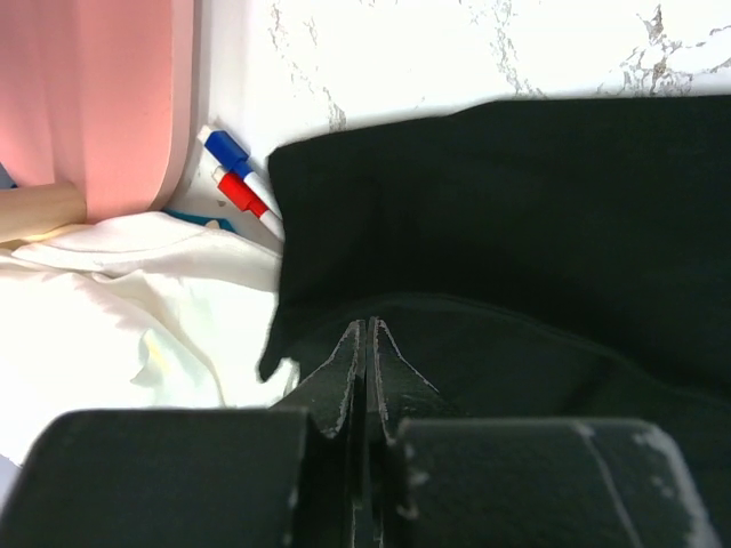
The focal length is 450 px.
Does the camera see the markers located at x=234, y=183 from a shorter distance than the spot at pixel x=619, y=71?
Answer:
no
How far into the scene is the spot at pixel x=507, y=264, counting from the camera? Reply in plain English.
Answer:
Relative to the camera, the spot at pixel x=507, y=264 sits at a depth of 237 mm.
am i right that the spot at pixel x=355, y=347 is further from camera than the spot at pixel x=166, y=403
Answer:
no
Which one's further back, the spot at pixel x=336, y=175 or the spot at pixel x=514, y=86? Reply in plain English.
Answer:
Comparing the spot at pixel x=336, y=175 with the spot at pixel x=514, y=86, the object at greater depth is the spot at pixel x=336, y=175.
